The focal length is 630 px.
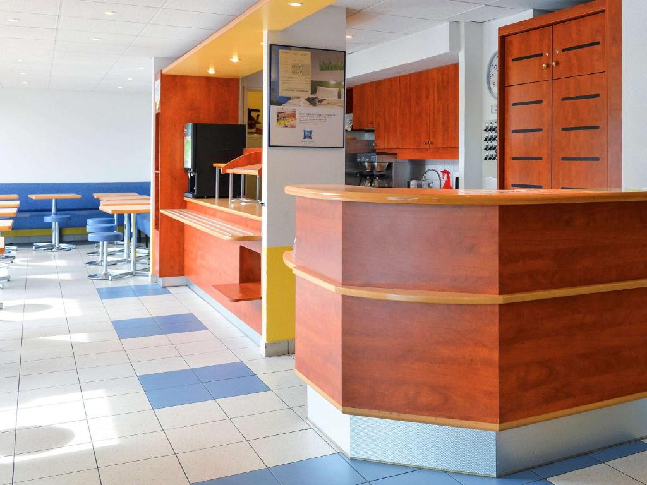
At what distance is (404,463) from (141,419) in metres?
1.51

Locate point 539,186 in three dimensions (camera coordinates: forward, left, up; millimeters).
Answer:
(4828, -1657, 428)

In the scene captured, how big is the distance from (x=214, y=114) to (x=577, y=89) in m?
4.28

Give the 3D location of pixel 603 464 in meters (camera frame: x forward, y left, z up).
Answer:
(2.98, -1.32, -1.05)

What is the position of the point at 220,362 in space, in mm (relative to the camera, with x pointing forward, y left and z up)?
(4613, 756, -881)

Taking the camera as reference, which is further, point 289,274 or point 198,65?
point 198,65

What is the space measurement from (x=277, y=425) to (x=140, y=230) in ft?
26.2

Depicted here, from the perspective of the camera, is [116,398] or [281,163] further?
[281,163]

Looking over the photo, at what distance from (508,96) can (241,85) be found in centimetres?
346

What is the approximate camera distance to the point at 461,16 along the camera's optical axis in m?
5.18

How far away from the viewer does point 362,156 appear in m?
8.05

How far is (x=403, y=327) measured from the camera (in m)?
2.80

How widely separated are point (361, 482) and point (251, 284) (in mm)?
2887

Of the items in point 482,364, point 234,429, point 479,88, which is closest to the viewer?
point 482,364

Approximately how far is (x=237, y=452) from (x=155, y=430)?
1.78 feet

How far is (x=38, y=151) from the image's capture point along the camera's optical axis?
1159 centimetres

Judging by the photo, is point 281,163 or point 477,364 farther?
point 281,163

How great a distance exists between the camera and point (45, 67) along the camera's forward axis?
27.4 feet

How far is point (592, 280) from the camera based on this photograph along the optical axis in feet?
9.46

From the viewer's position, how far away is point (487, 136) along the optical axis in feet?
18.4

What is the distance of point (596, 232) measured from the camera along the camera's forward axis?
287 cm

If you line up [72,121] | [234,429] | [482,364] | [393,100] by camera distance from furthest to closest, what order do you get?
[72,121] > [393,100] > [234,429] > [482,364]

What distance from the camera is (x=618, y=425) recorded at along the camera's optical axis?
126 inches
